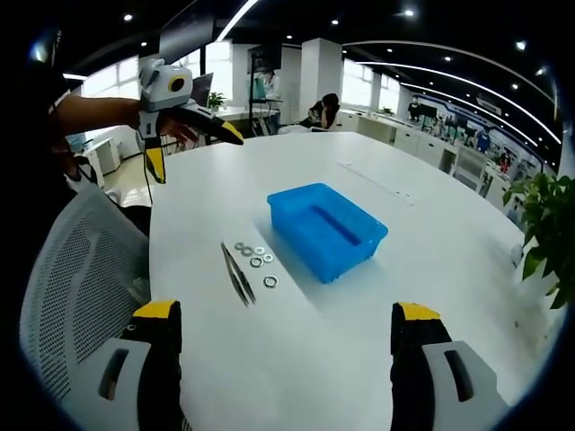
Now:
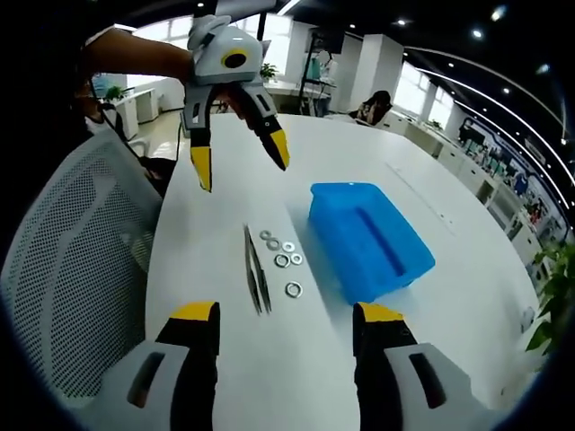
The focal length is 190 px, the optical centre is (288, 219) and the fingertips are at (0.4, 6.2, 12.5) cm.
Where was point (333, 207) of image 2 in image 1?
[289, 210]
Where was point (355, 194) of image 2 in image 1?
[307, 195]
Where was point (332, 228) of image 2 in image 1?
[292, 227]
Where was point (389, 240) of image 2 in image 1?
[344, 224]
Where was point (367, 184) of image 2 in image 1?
[317, 184]
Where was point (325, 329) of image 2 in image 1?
[304, 307]
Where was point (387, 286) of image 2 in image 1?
[350, 261]
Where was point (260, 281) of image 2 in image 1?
[242, 281]
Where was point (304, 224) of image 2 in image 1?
[269, 231]
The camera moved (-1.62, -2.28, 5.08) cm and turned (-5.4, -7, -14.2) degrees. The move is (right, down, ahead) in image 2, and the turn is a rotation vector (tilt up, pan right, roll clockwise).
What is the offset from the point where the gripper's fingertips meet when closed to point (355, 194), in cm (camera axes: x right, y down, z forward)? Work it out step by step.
In image 1: (307, 195)
Lens distortion: too large to triangulate
Depth by eye ≈ 29.1 cm
Right of the camera ≈ 10.7 cm
Down from the camera ≈ -4.1 cm
From the fingertips = (right, down, depth) − fingertips = (10.7, -4.1, 29.1) − (0.4, 6.2, 12.5) = (10.3, -10.3, 16.6) cm
Between the fingers? no
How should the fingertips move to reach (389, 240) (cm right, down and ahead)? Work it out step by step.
In image 1: (344, 224)
Lens distortion: too large to triangulate
Depth by eye ≈ 26.1 cm
Right of the camera ≈ 15.4 cm
Down from the camera ≈ 3.1 cm
From the fingertips = (right, down, depth) − fingertips = (15.4, 3.1, 26.1) − (0.4, 6.2, 12.5) = (15.0, -3.1, 13.6) cm
Between the fingers? no
